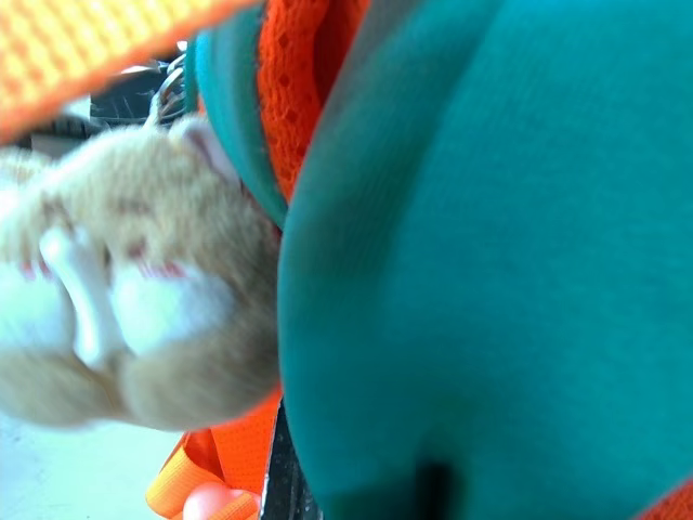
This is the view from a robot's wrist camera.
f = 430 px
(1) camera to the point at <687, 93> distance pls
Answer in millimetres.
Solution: roughly 51mm
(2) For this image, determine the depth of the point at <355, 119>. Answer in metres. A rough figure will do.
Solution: roughly 0.06m
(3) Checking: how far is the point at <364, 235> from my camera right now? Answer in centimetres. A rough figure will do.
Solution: roughly 6cm
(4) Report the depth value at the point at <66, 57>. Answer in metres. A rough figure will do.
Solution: roughly 0.06m
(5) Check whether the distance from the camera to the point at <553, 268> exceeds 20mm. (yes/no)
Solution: yes
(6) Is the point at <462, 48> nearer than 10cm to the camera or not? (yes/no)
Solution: yes
